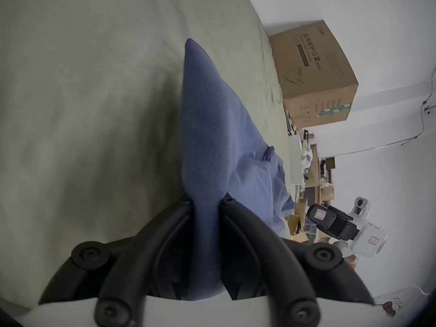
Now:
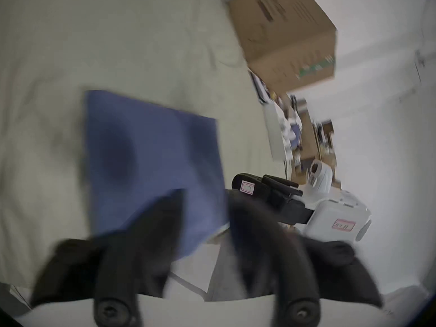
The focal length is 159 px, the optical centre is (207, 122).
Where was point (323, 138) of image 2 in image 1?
[324, 173]
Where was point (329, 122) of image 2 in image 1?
[332, 158]
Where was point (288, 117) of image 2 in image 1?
[303, 149]
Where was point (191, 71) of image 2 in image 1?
[266, 107]
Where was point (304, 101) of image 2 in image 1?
[312, 136]
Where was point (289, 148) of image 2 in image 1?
[303, 176]
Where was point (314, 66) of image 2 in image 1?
[333, 110]
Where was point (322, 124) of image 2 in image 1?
[326, 159]
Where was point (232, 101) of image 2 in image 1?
[278, 132]
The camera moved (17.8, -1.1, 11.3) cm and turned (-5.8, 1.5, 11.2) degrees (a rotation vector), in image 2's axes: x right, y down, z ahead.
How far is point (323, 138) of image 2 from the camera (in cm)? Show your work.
Same point in image 1: (324, 173)
Lens distortion: too large to triangulate
Depth by eye ≈ 204.4 cm
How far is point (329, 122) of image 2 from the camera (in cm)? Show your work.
Same point in image 1: (332, 158)
Lens distortion: too large to triangulate
Depth by eye ≈ 232.3 cm
